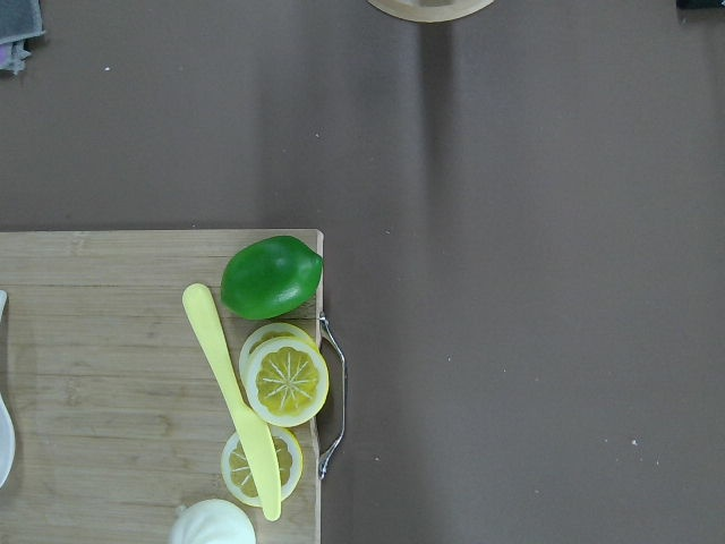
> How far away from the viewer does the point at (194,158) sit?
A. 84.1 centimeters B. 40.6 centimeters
B.
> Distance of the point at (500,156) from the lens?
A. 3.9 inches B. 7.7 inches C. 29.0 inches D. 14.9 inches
D.
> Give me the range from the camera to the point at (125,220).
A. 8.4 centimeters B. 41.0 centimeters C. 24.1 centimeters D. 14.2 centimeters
B.
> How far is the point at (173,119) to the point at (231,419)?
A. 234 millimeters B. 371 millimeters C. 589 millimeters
A.
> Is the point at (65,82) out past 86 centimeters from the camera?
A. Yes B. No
B.
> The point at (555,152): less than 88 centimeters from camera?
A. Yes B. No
A.
